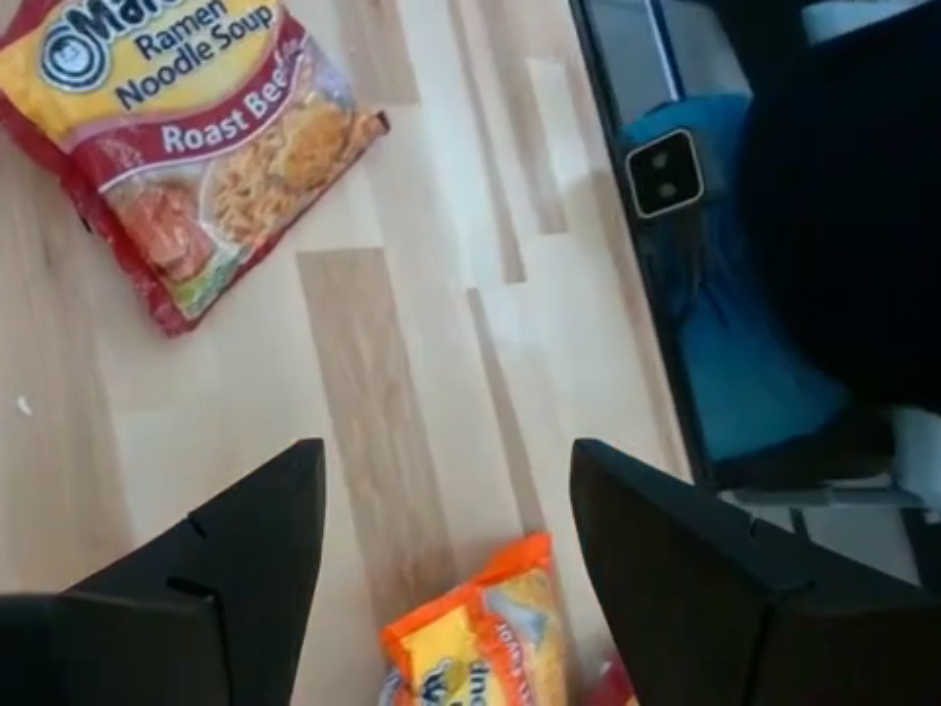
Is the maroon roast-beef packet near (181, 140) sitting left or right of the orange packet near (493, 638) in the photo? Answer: Left.
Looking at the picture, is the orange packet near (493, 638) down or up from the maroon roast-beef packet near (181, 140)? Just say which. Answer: Down.
